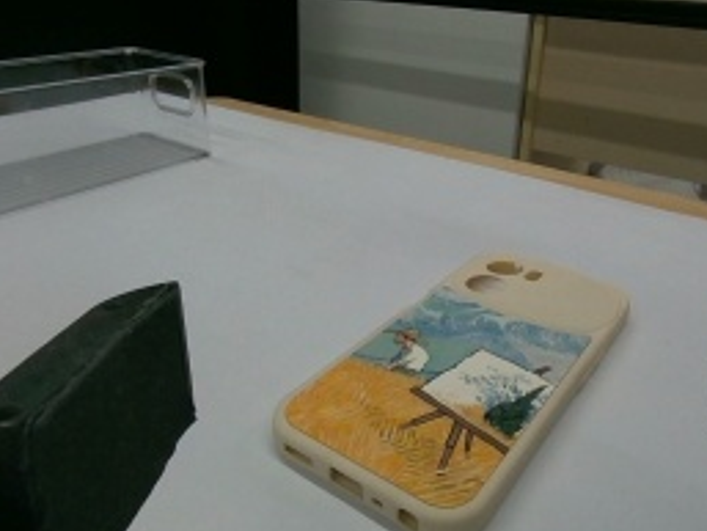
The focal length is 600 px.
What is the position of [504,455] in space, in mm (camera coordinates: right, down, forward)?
(48, 60, 185)

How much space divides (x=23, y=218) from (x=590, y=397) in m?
0.346

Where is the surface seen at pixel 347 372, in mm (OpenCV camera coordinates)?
(-1, 40, 222)

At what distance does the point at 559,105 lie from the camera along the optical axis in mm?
1449

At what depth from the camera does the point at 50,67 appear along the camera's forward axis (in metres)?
0.469

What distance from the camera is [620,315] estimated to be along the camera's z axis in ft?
0.847

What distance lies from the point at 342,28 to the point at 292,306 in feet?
5.200

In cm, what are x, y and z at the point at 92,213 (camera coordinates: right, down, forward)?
(-16.4, -3.3, 39.3)

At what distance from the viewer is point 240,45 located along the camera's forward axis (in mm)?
1630

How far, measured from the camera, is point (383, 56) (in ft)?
5.471

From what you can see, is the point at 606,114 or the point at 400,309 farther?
the point at 606,114

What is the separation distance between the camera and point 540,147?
1.527 meters

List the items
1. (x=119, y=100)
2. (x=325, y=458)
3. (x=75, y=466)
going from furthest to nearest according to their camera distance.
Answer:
1. (x=119, y=100)
2. (x=325, y=458)
3. (x=75, y=466)

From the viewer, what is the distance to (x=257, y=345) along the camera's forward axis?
0.262 meters

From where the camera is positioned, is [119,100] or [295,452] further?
[119,100]

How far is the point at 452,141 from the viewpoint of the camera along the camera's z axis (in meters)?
1.632

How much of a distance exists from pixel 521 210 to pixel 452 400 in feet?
0.704

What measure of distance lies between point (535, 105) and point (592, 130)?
15.9 cm

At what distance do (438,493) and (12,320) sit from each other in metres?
0.215

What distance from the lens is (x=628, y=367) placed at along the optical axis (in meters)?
0.240

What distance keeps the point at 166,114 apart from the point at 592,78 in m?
1.194

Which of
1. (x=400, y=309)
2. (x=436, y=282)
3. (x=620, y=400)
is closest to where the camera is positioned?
(x=620, y=400)
